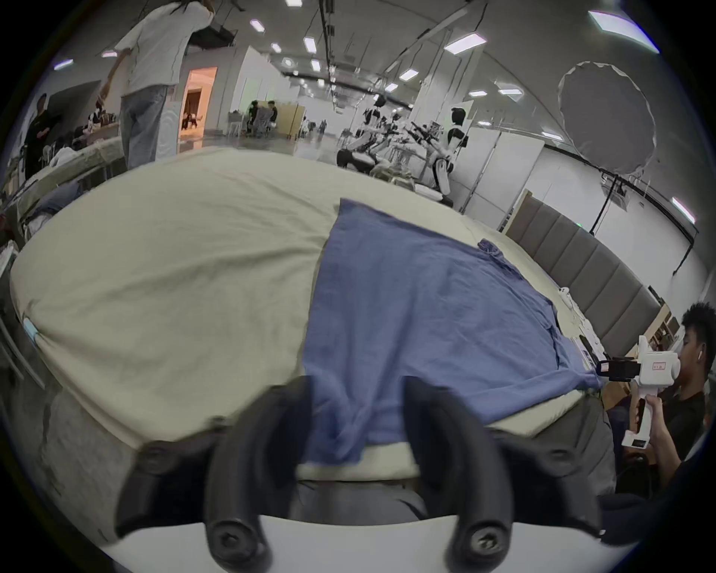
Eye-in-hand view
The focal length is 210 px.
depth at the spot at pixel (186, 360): 5.0 in
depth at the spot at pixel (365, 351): 7.5 in
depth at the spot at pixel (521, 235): 43.2 in
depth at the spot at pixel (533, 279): 27.4 in
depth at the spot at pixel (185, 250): 8.2 in
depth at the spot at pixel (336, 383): 6.2 in
